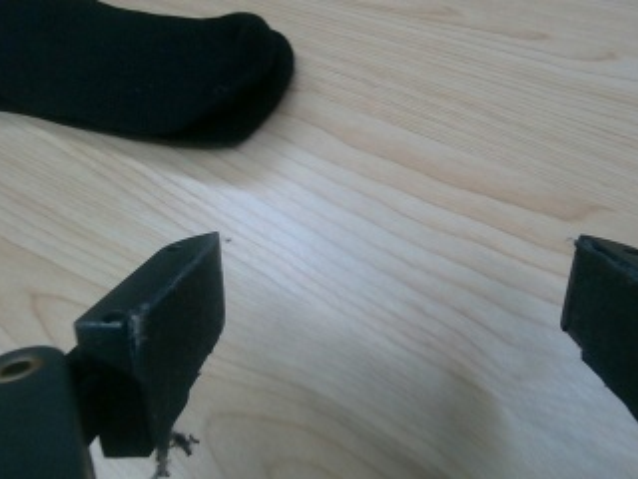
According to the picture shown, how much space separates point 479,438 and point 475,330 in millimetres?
31

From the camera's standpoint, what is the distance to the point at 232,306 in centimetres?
14.2

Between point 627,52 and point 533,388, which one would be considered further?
point 627,52

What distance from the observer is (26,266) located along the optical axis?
0.157 meters

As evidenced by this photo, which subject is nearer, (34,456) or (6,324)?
(34,456)

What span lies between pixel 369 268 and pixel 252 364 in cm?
4.8

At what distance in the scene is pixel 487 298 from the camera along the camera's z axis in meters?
0.136

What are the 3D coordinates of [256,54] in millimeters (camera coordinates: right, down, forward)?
(-26, -78, 185)

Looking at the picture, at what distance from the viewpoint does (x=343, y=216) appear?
0.158 m

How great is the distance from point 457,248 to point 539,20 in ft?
0.499

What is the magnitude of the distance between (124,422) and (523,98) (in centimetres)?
19.1

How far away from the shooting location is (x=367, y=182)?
0.166 metres

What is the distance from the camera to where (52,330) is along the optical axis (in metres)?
0.143

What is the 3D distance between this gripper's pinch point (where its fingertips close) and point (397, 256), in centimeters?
3.7

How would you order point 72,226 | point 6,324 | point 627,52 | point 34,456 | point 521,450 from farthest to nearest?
1. point 627,52
2. point 72,226
3. point 6,324
4. point 521,450
5. point 34,456

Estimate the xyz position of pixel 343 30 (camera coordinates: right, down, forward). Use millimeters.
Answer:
(13, -108, 223)

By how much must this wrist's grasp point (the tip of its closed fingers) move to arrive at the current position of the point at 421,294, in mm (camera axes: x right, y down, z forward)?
(16, 11, 27)

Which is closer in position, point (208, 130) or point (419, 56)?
point (208, 130)

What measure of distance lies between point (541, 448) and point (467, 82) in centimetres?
15.2

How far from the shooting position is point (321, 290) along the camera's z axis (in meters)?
0.143

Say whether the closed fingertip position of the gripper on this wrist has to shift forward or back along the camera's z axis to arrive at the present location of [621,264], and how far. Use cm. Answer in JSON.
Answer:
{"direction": "back", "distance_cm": 3.7}

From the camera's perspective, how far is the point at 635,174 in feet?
0.518

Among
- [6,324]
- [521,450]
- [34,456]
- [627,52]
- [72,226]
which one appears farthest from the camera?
[627,52]

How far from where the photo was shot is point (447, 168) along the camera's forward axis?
167 mm

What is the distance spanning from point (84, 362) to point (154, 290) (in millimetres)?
14

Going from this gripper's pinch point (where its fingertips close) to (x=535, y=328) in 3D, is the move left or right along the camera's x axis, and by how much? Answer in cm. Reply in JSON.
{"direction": "right", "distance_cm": 5.0}

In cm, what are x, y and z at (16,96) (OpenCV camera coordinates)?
(-13.1, -6.2, 19.7)
